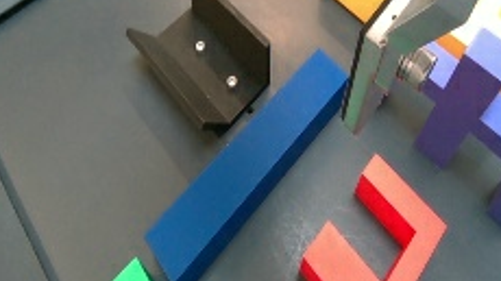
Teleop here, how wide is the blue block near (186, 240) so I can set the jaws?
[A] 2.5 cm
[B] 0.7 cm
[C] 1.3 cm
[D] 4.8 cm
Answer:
[D]
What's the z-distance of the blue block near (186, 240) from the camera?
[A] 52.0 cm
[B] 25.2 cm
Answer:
[B]
